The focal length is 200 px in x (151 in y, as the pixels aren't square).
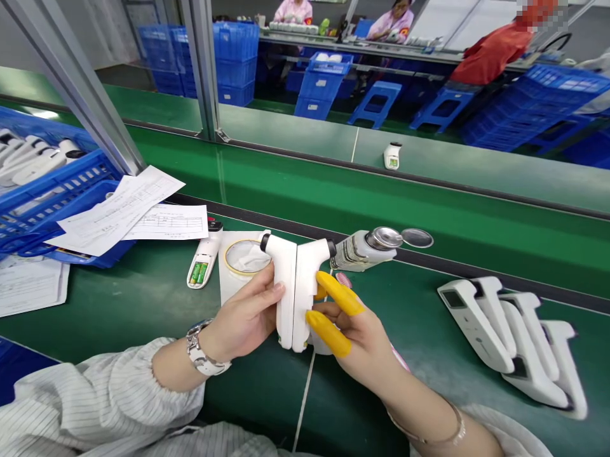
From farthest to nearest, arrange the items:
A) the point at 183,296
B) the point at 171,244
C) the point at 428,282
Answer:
the point at 428,282
the point at 171,244
the point at 183,296

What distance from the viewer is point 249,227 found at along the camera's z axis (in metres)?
0.381

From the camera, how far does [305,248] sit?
22.9 cm

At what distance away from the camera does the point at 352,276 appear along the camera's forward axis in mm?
387

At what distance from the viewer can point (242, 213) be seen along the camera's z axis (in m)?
0.404

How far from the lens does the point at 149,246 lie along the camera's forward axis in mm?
297

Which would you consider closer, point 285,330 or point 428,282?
point 285,330

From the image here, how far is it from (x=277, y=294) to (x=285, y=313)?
0.026 meters

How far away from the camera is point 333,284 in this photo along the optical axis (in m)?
0.212

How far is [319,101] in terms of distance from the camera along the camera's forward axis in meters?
2.356

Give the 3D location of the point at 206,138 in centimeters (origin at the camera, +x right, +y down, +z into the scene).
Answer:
(-30.1, -37.4, 56.1)

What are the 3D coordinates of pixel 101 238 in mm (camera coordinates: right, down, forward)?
(-303, 20, 229)

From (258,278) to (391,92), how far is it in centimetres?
303.1

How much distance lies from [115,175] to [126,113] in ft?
1.625

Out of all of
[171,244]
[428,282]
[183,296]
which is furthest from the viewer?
[428,282]

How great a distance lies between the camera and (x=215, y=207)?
40.3 cm

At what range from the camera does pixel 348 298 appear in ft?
0.686

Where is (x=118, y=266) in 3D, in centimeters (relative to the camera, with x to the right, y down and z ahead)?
(-31.2, 8.7, 26.7)

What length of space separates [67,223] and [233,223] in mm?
283

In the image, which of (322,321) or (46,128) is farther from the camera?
(46,128)

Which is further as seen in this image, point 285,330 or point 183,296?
point 183,296

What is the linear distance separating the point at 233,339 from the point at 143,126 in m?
0.774

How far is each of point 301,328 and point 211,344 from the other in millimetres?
88
